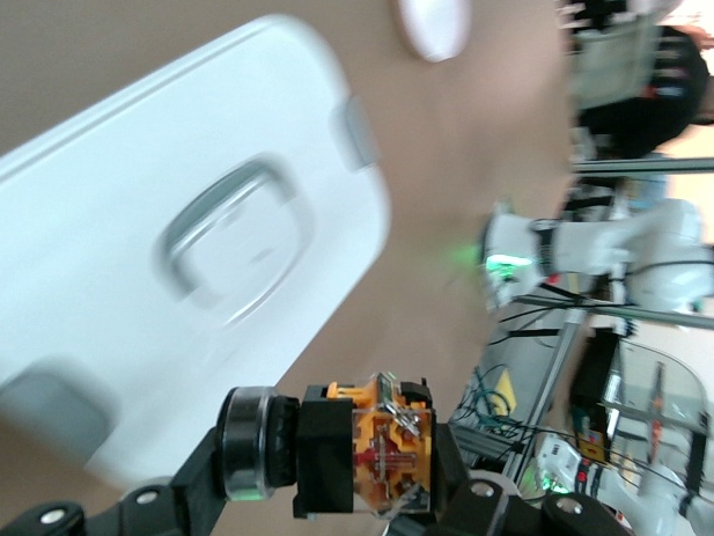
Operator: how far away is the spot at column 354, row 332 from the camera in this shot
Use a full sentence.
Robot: The z-distance from the camera to the spot at column 354, row 332 is 69.9 centimeters.
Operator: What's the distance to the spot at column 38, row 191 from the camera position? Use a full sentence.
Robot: Seen from the camera, the spot at column 38, row 191 lies at a depth of 24.0 centimeters.
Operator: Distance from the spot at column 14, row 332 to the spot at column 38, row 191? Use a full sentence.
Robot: A straight line from the spot at column 38, row 191 to the spot at column 14, row 332 would be 7.6 centimeters long.
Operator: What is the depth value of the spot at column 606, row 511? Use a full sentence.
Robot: The camera's distance to the spot at column 606, row 511 comes out to 10.0 centimeters.
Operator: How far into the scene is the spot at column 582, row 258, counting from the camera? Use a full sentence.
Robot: The photo places the spot at column 582, row 258 at a depth of 90.9 centimeters.
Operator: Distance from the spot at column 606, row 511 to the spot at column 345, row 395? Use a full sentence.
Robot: The vector from the spot at column 345, row 395 to the spot at column 606, row 511 has a length of 7.7 centimeters.
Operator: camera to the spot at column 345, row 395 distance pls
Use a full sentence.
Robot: By my estimate, the spot at column 345, row 395 is 14.6 centimeters from the camera.
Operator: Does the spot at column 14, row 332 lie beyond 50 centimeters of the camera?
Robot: No.
